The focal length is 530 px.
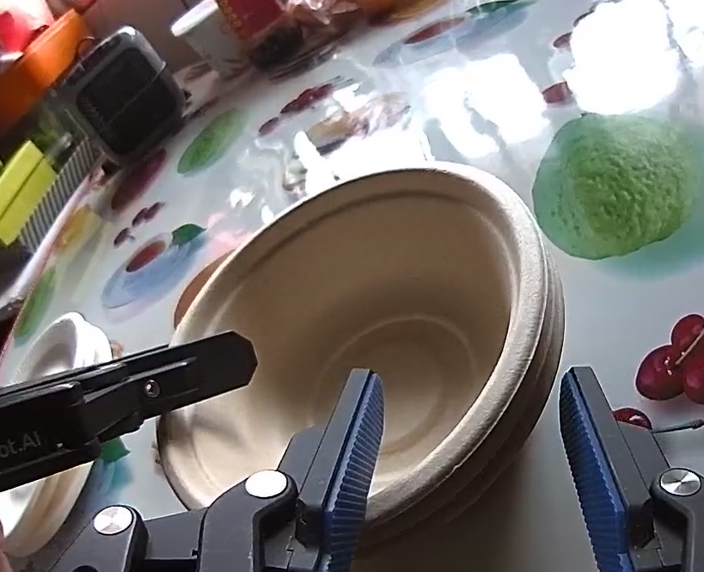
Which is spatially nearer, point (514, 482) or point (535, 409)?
point (535, 409)

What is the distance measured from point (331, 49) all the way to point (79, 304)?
329mm

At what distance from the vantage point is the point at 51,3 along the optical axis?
773mm

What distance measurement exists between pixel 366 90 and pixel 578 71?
6.45 inches

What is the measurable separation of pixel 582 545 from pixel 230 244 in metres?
0.267

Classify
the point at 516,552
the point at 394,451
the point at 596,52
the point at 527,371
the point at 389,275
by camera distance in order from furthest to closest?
the point at 596,52, the point at 389,275, the point at 394,451, the point at 516,552, the point at 527,371

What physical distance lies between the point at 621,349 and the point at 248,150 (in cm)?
33.3

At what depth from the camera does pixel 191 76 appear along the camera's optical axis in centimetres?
70.6

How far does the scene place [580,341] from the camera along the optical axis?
0.168m

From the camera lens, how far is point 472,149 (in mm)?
262

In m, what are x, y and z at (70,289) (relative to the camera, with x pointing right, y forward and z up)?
(-0.275, 0.463, -0.008)

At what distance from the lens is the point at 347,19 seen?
479 mm

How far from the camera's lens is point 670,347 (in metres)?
0.146

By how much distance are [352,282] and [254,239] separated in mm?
41

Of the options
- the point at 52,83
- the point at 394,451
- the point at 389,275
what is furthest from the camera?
the point at 52,83

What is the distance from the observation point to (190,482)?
0.467ft

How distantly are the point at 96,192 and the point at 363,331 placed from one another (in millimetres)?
536

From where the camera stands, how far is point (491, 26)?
0.339 meters

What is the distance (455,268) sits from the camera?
6.80 inches

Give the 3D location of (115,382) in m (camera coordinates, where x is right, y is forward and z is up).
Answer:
(-0.068, 0.139, -0.028)

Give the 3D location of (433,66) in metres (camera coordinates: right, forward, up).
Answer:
(0.052, 0.341, 0.151)

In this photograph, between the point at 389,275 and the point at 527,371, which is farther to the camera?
the point at 389,275

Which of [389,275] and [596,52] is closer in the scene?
[389,275]
